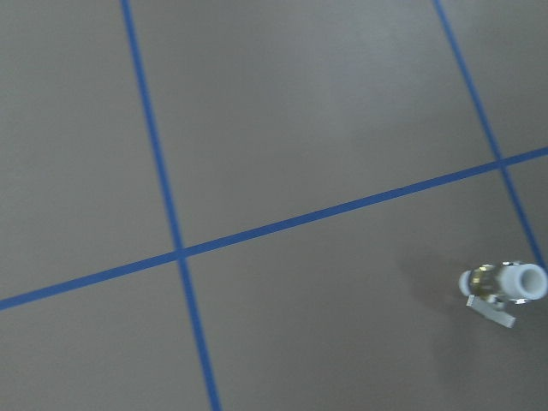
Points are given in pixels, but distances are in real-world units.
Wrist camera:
point 210,157 distance from point 525,182	38.9 cm
point 17,194 distance to camera	40.6 cm
point 392,38 distance to camera	51.0 cm
estimated depth of point 210,157	44.4 cm
point 290,289 z-depth	42.6 cm
distance point 235,48 to point 17,194	28.9 cm
